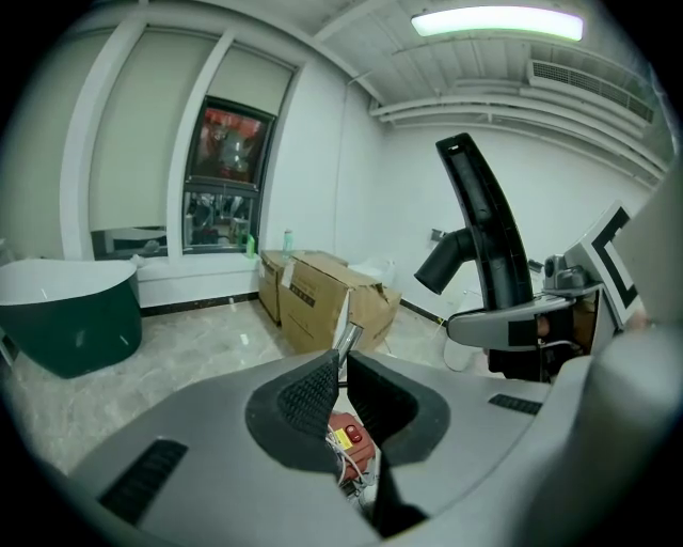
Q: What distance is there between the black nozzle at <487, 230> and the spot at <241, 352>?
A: About 1.31 metres
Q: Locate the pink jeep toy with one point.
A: Can't see any pink jeep toy
